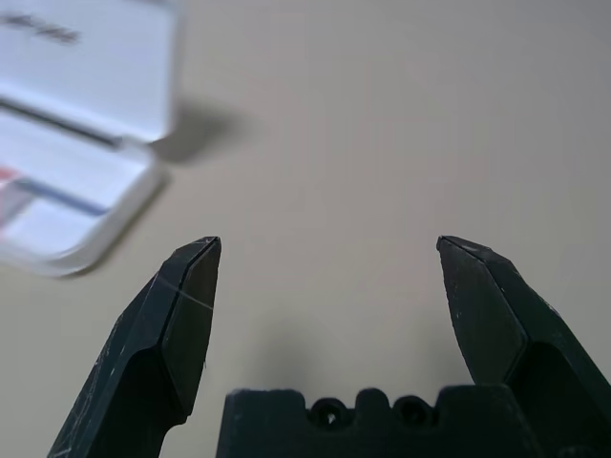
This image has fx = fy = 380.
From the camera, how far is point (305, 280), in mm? ~196 millimetres
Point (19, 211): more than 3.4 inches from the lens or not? yes
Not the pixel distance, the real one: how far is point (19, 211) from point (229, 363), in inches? ~5.7 inches
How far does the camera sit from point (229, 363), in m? ~0.169 metres
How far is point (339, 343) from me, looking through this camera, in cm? ~17.8 centimetres
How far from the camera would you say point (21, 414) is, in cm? ~15.1 centimetres
